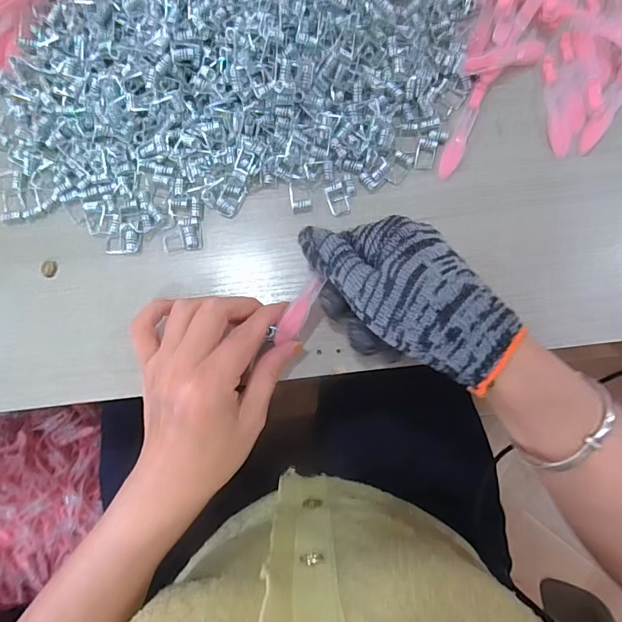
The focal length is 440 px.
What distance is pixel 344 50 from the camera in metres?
0.300

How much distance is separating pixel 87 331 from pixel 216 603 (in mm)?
192

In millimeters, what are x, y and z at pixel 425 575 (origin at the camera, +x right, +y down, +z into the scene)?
(59, 136, 225)

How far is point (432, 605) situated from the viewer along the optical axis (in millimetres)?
208

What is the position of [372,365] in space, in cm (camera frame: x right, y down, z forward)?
(4.2, 3.7, 29.9)

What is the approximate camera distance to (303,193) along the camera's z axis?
31.5cm

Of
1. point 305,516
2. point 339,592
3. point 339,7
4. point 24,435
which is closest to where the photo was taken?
point 339,592

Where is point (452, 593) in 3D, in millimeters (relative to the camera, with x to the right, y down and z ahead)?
(70, 138, 214)

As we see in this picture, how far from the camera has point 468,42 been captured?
32.9 centimetres

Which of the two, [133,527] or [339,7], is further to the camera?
[339,7]

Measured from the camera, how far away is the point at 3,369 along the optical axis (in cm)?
30.3

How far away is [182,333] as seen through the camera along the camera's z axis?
26.5 centimetres

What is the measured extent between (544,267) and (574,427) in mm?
126

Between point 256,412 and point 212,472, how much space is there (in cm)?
4.2

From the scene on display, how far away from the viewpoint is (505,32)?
1.034 feet

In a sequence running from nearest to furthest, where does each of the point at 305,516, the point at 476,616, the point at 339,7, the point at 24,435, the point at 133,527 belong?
the point at 476,616 → the point at 133,527 → the point at 339,7 → the point at 305,516 → the point at 24,435

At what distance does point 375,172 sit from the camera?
313 mm

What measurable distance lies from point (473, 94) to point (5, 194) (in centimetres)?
34.7

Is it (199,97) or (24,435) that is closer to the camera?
(199,97)

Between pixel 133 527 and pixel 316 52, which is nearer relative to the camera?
pixel 133 527

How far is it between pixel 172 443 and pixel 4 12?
0.338 meters

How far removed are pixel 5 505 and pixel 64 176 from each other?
0.768 m

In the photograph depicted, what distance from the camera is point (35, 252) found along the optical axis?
12.32 inches
